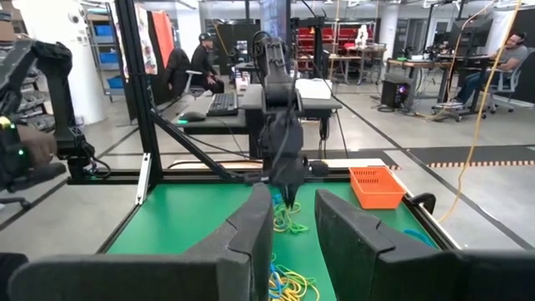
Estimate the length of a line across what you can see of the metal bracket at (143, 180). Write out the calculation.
Actual size ≈ 14.7 cm
Opposite edges: (139, 204), (148, 153)
Size in the image = √((148 - 139)² + (204 - 153)²) = 52 px
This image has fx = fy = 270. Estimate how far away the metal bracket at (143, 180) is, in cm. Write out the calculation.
Distance = focal length × actual size / size in the image = 270 × 14.7 / 52 = 76.3 cm
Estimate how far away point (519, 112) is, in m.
4.52
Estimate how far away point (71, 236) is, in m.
1.92
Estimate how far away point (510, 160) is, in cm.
286.1
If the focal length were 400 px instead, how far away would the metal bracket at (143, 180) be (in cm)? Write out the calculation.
Distance = focal length × actual size / size in the image = 400 × 14.7 / 52 = 113.1 cm
